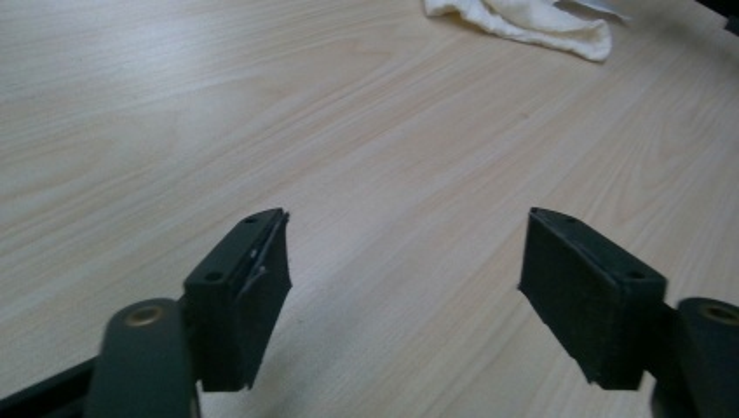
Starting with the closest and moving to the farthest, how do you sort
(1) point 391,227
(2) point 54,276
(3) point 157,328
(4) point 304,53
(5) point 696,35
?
(3) point 157,328
(2) point 54,276
(1) point 391,227
(4) point 304,53
(5) point 696,35

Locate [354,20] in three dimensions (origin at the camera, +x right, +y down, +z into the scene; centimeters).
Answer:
(-1.0, -12.9, 25.6)

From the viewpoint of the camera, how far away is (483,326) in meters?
0.156

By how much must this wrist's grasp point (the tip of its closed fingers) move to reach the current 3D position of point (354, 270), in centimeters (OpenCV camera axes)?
(-1.6, 1.8, 4.3)

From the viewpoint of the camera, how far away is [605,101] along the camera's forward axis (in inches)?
10.65

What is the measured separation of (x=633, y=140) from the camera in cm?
25.2

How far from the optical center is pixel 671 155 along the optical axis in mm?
252

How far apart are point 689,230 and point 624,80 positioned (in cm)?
13.8

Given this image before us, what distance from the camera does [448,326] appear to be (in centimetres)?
15.3

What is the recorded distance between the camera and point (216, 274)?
6.9 cm

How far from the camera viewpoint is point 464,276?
0.548ft

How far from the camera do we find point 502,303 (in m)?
0.164

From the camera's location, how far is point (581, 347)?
0.077 m

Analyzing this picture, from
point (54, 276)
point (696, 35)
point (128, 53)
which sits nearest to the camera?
point (54, 276)

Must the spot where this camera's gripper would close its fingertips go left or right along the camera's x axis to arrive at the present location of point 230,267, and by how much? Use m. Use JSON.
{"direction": "left", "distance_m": 0.035}

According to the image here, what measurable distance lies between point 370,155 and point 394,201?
29mm

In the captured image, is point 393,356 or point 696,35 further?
point 696,35

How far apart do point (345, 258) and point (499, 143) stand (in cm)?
12.0

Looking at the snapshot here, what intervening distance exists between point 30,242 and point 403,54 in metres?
0.214

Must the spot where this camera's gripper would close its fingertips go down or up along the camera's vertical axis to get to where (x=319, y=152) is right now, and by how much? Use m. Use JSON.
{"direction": "up", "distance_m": 0.035}

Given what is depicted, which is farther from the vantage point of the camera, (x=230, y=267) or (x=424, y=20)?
(x=424, y=20)

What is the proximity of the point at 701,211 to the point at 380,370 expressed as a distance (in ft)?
0.734

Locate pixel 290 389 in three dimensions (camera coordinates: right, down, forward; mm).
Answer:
(-27, 61, 128)

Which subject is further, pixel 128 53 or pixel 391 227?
pixel 128 53

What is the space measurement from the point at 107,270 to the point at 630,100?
339 mm

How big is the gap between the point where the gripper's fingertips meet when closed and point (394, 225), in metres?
0.059

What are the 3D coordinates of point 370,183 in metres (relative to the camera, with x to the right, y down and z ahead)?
(0.000, -0.012, 0.183)
